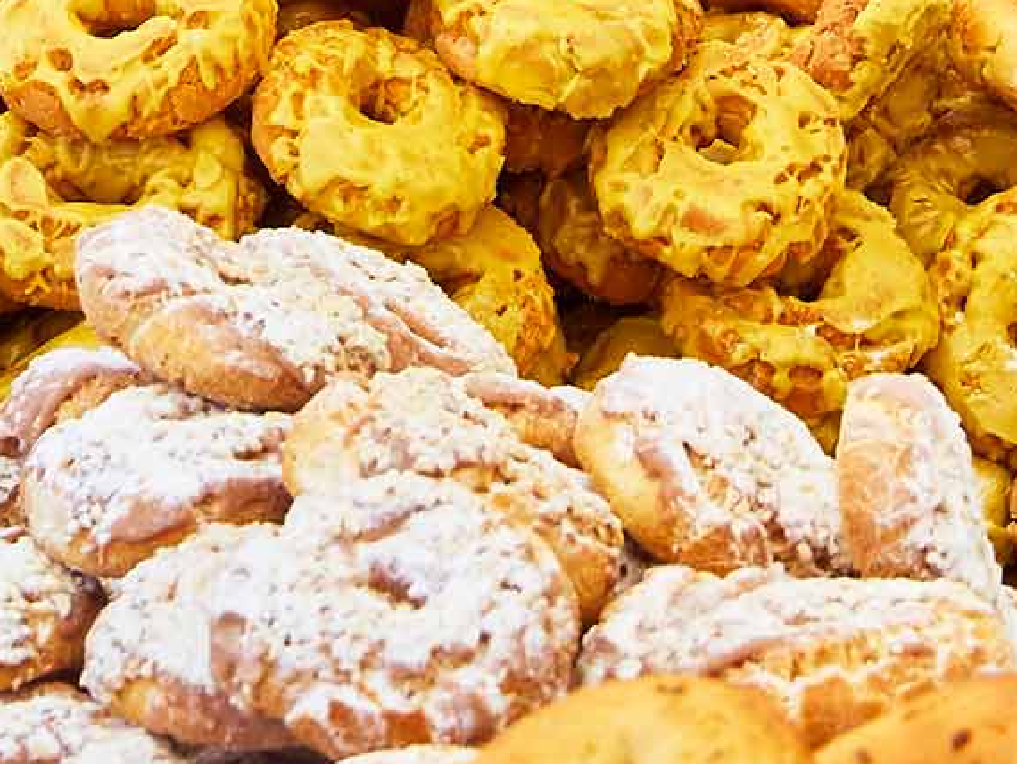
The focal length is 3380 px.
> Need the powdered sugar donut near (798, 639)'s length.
8.5 centimetres.
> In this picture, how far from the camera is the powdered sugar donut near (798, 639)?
67.3 centimetres.
